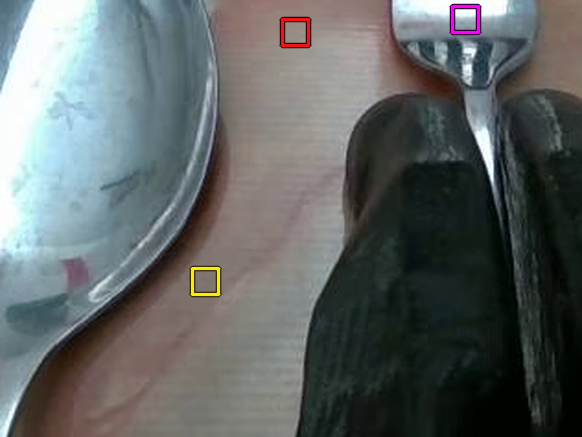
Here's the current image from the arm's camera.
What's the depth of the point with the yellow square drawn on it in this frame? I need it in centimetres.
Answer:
9.3 centimetres
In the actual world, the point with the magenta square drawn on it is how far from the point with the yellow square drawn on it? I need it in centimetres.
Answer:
6.3 centimetres
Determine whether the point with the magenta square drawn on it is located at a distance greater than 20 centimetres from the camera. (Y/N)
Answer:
N
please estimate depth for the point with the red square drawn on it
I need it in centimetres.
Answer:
11.2 centimetres
